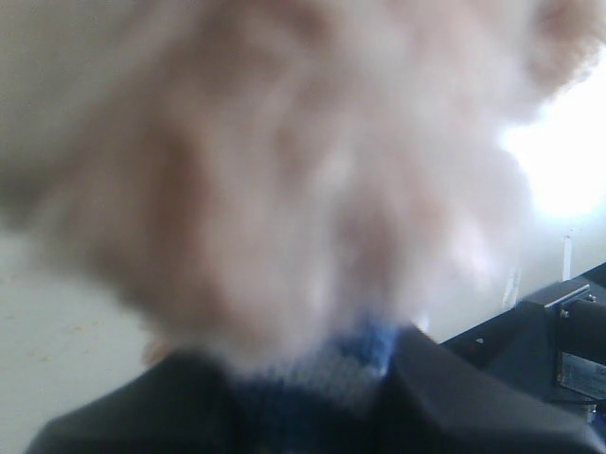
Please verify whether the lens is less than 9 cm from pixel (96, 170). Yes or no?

No.

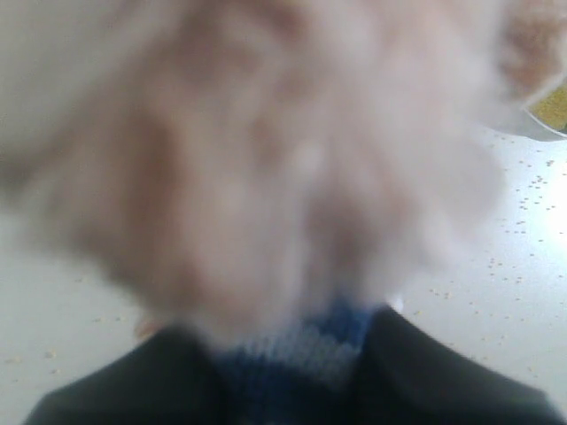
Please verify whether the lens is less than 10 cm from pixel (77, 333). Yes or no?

No.

